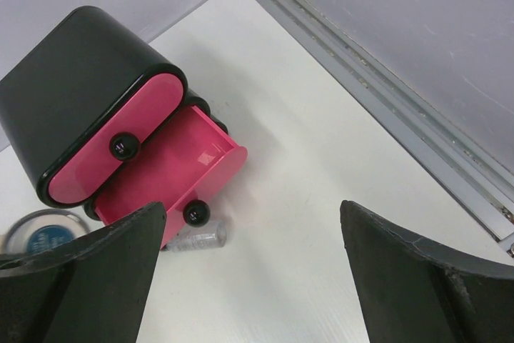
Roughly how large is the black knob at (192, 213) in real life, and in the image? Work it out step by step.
Real size ≈ 2.9 cm
Opposite edges: (183, 216), (209, 210)
Size in pixels = √((209 - 183)² + (216 - 210)²) = 27 px
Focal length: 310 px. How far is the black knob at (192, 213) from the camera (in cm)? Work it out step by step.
Depth = focal length × real size / size in pixels = 310 × 2.9 / 27 = 33.3 cm
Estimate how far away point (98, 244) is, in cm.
9.1
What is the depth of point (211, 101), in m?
0.505
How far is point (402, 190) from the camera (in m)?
0.359
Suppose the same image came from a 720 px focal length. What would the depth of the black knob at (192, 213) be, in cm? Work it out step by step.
Depth = focal length × real size / size in pixels = 720 × 2.9 / 27 = 77.3 cm
